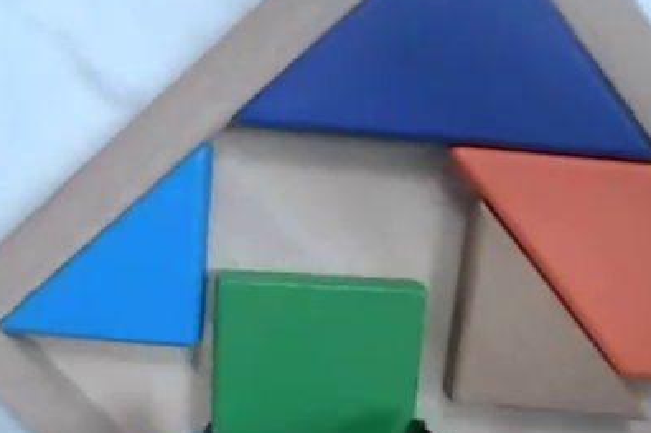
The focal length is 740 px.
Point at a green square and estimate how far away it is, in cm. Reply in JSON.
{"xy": [317, 358], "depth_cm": 12.6}
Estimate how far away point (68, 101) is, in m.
0.128
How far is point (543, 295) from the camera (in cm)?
12.6
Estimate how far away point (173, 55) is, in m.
0.125
